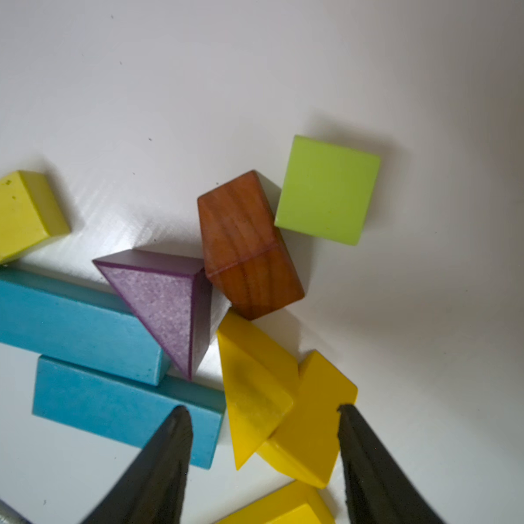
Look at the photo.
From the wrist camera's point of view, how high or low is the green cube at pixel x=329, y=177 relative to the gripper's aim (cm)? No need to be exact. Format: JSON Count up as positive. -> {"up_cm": 7}
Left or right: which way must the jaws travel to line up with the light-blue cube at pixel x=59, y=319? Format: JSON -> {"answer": "left"}
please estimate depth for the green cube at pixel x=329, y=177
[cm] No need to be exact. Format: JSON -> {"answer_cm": 10}
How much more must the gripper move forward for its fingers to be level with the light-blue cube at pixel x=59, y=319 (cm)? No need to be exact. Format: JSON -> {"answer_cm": 4}
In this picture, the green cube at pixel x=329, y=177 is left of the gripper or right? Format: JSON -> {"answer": "right"}
